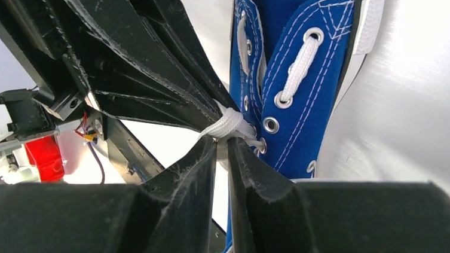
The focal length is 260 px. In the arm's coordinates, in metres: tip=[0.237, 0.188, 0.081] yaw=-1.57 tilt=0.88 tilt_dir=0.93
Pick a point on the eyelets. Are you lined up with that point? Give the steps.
Eyelets: at (270, 124)
Spot straight below the gripper: (221, 140)
Error right in the image ≈ 0.021 m
Error up in the image ≈ 0.012 m
Image right, in the arm's axes = (cos(yaw), sin(yaw)) = (cos(-1.57), sin(-1.57)) = (0.001, -1.000)
Image up, in the arm's axes = (-sin(yaw), cos(yaw)) = (1.000, 0.001)
Move = error right · image right + error up · image up = 0.021 · (0.001, -1.000) + 0.012 · (1.000, 0.001) = (0.012, -0.021) m
Target = tip + move = (0.237, 0.188) + (0.012, -0.021) = (0.249, 0.167) m
Length of the move = √(0.012² + (-0.021)²) = 0.024 m
Lined up (within 0.02 m)? 0.024 ≥ 0.02, so no
